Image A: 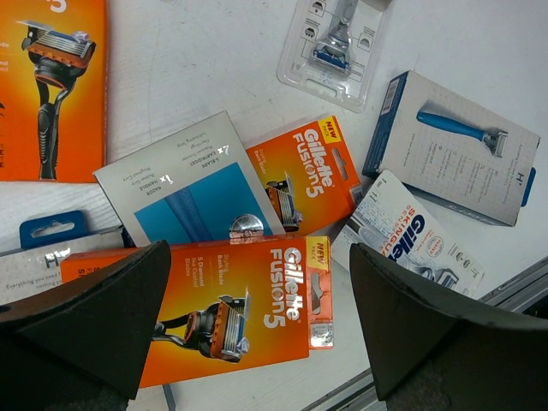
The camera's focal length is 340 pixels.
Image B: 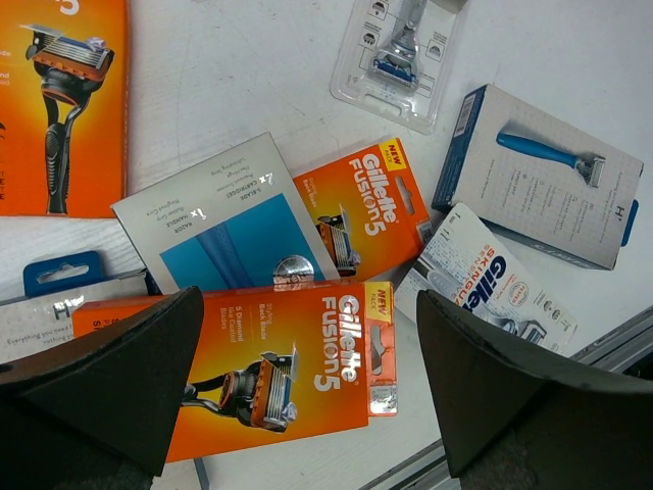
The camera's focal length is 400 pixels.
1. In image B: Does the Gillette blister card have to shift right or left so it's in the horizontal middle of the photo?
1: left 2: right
1: left
